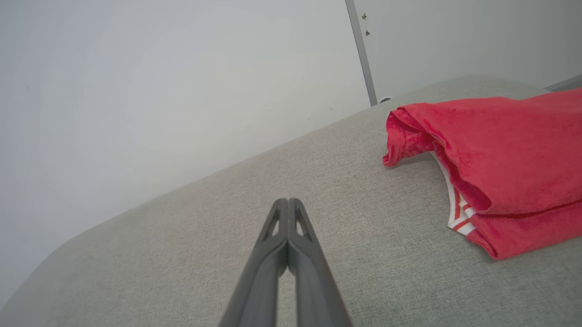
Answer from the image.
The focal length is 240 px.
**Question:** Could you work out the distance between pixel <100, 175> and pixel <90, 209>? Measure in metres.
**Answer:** ~0.121 m

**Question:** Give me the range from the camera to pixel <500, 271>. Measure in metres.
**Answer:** ~0.161 m

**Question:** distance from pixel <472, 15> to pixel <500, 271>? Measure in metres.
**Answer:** ~0.749 m

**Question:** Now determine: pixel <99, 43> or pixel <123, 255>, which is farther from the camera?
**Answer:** Pixel <99, 43>

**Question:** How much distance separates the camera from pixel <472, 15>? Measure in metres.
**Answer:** ~0.627 m

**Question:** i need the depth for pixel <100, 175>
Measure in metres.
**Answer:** ~0.615 m

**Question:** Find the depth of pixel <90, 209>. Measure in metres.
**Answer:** ~0.649 m

